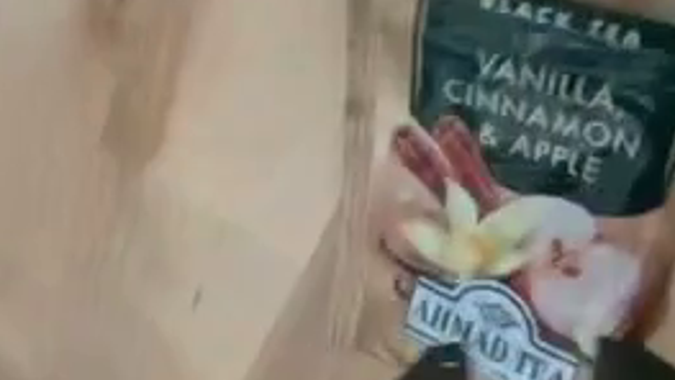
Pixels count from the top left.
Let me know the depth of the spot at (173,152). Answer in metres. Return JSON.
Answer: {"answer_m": 0.167}
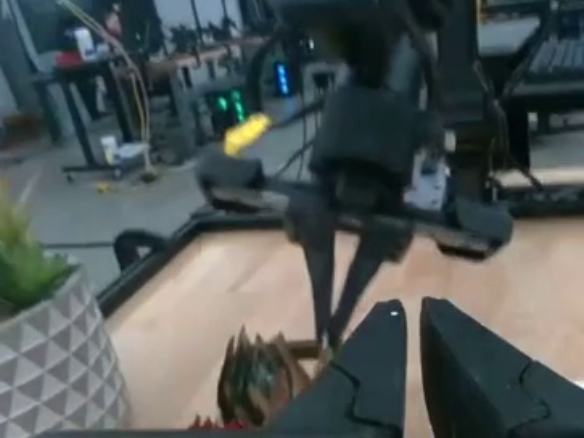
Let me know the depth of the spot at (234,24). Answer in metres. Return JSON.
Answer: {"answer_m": 4.927}
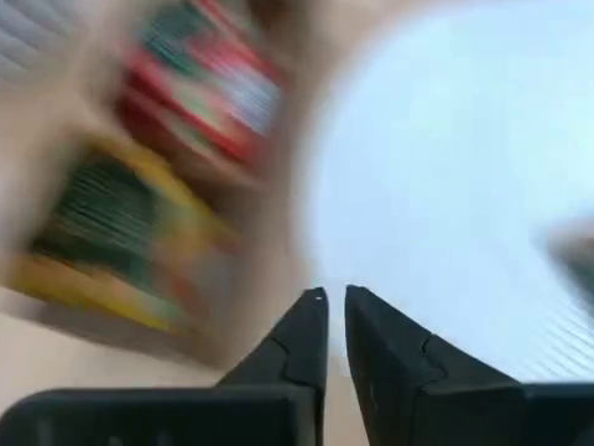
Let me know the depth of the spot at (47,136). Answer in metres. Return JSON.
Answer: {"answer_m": 0.262}
